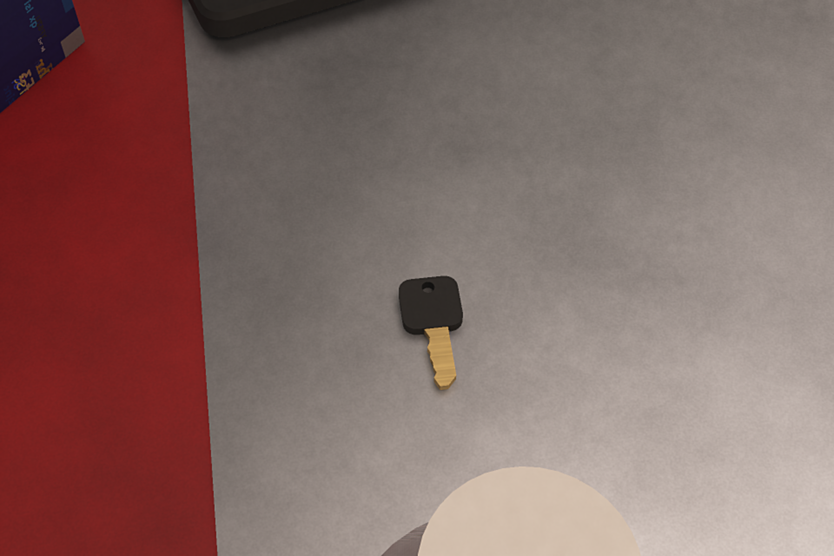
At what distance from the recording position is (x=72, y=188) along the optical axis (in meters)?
0.373

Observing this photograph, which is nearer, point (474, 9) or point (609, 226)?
point (609, 226)

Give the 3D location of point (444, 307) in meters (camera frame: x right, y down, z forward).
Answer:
(0.008, 0.009, 0.343)

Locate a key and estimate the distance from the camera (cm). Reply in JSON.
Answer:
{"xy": [433, 320], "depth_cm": 34.0}

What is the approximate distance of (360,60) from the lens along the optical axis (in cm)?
40.7

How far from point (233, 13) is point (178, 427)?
0.159 metres

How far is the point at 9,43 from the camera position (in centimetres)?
37.9

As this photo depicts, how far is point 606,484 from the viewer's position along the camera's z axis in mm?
313

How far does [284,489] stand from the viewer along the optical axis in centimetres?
31.2

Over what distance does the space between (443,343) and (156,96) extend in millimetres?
142

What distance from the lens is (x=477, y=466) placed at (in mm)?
316

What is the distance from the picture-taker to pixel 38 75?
1.306 feet

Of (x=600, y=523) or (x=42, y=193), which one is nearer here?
(x=600, y=523)

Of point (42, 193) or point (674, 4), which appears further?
point (674, 4)

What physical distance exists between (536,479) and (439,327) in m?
0.182

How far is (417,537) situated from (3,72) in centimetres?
26.2

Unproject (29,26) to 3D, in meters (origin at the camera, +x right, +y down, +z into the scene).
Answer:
(-0.131, -0.085, 0.383)

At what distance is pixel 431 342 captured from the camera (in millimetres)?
336
